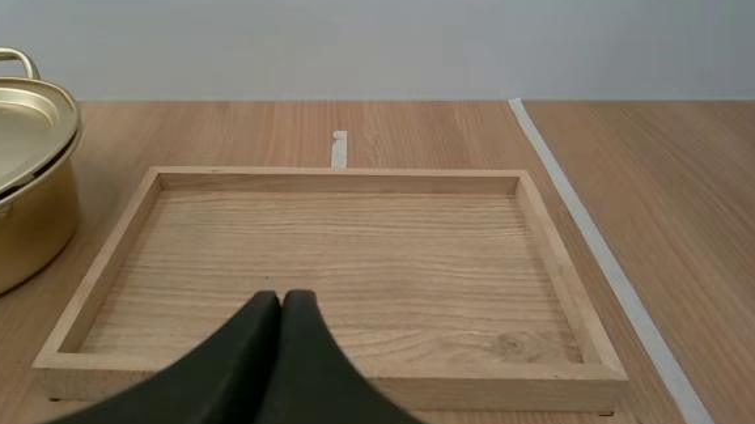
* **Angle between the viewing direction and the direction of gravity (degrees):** 51
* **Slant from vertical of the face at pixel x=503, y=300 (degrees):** 89
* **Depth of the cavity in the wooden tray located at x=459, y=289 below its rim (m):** 0.015
